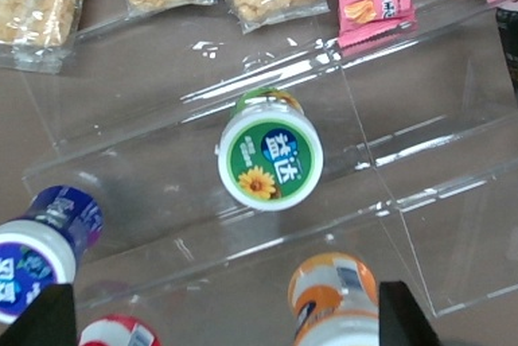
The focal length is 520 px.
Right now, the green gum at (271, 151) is 11.8 centimetres from the gripper tips.
